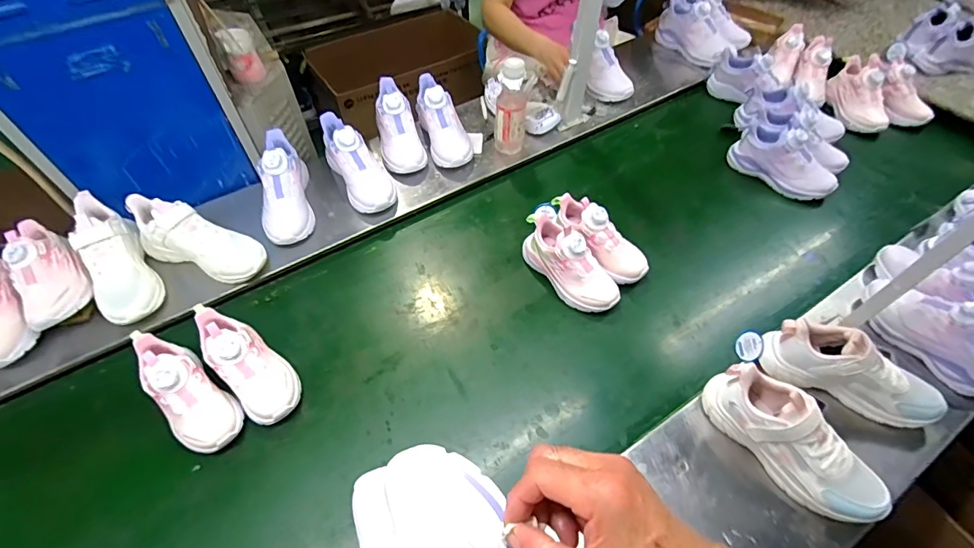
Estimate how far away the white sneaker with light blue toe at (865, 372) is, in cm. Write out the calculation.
Edge pixels: (763, 335), (946, 413)
Physical span: about 28.1 cm
Span in pixels = sqrt((946 - 763)^2 + (413 - 335)^2) = 199 px
Focal length: about 460 px
Depth = focal length * physical span / span in pixels = 460 * 28.1 / 199 = 65.0 cm
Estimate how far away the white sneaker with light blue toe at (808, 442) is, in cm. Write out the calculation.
Edge pixels: (723, 372), (878, 521)
Physical span: about 28.1 cm
Span in pixels = sqrt((878 - 723)^2 + (521 - 372)^2) = 215 px
Depth = focal length * physical span / span in pixels = 460 * 28.1 / 215 = 60.1 cm
